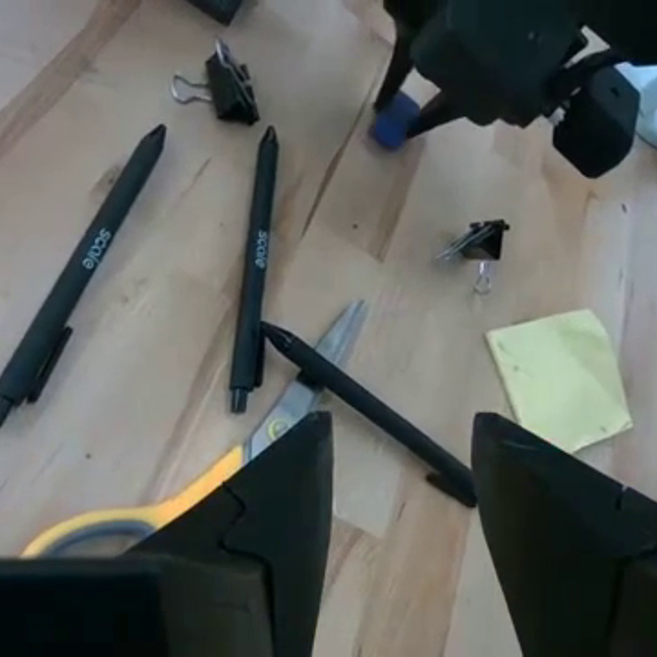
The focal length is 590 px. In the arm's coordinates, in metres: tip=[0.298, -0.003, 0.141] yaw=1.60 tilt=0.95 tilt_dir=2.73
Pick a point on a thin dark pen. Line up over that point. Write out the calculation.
Thin dark pen: at (365, 411)
Spot straight below the gripper: (187, 535)
Offset right in the image ≈ 0.070 m
Offset up in the image ≈ 0.056 m
Image right, in the arm's axes = (cos(yaw), sin(yaw)) = (cos(1.60), sin(1.60)) = (-0.029, 1.000)
Image up, in the arm's axes = (-sin(yaw), cos(yaw)) = (-1.000, -0.029)
Move = offset right × image right + offset up × image up = 0.070 × (-0.029, 1.000) + 0.056 × (-1.000, -0.029) = (-0.058, 0.068) m
Goal = tip + move = (0.298, -0.003) + (-0.058, 0.068) = (0.240, 0.065) m
Distance to move = √((-0.058)² + 0.068²) = 0.089 m
Lined up before moving (within 0.02 m)? 0.089 ≥ 0.02, so no
